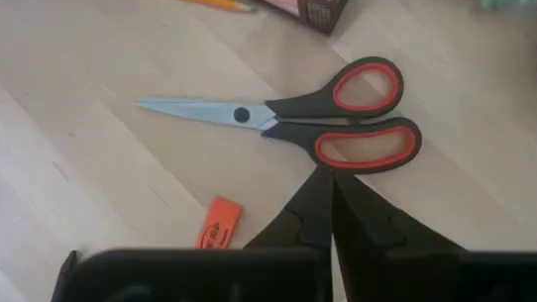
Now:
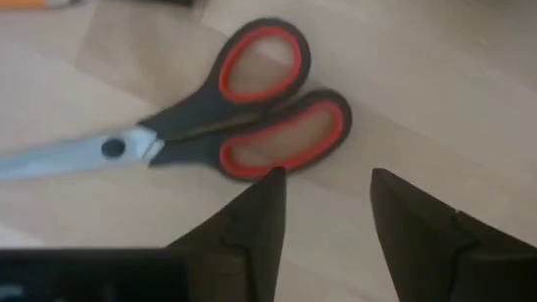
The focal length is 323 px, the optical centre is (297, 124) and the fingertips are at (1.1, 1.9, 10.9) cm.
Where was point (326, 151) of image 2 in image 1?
[392, 164]
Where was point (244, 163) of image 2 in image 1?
[328, 155]
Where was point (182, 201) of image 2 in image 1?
[275, 169]
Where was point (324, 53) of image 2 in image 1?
[411, 94]
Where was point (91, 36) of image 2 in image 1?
[253, 35]
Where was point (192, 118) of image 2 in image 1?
[303, 110]
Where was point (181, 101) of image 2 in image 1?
[299, 96]
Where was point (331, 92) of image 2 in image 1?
[410, 122]
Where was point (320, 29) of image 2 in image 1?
[414, 76]
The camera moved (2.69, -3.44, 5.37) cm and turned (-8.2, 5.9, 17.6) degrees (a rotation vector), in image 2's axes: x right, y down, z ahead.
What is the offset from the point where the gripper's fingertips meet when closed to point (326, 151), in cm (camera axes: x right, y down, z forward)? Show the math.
In image 1: (392, 164)
Lens distortion: small
With the camera's turn undone = (392, 164) rotated by (8.2, -5.9, -17.6) degrees = (358, 93)
Disparity in y = 93 - 151 = -58 px
Pixels from centre = 93 - 124 = -31 px
Depth = (focal length * move down - pixels from centre * move ahead) / disparity = (323 * (-3.44) - (-31) * 5.37) / (-58) = (-1111.12 - (-166.47)) / (-58) = -944.65 / (-58) = 16.3 cm
Right of the camera = (x - centre x) * depth / focal length = (326 - 297) * 16.3 / 323 = 1.5 cm
Down from the camera = (y - centre y) * depth / focal length = (151 - 124) * 16.3 / 323 = 1.4 cm
From the fingertips = (right, down, depth) - fingertips = (1.5, 1.4, 16.3) - (1.1, 1.9, 10.9) = (0.4, -0.5, 5.4) cm
Would closing now pinch that exact spot? no
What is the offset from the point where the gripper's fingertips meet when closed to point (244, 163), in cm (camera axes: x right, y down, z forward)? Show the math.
In image 1: (328, 155)
Lens distortion: small
With the camera's turn undone = (328, 155) rotated by (8.2, -5.9, -17.6) degrees = (296, 104)
Disparity in y = 104 - 163 = -59 px
Pixels from centre = 104 - 124 = -20 px
Depth = (focal length * move down - pixels from centre * move ahead) / disparity = (323 * (-3.44) - (-20) * 5.37) / (-59) = (-1111.12 - (-107.4)) / (-59) = -1003.72 / (-59) = 17.0 cm
Right of the camera = (x - centre x) * depth / focal length = (244 - 297) * 17.0 / 323 = -2.8 cm
Down from the camera = (y - centre y) * depth / focal length = (163 - 124) * 17.0 / 323 = 2.1 cm
From the fingertips = (right, down, depth) - fingertips = (-2.8, 2.1, 17.0) - (1.1, 1.9, 10.9) = (-3.9, 0.2, 6.1) cm
Would closing now pinch that exact spot? no
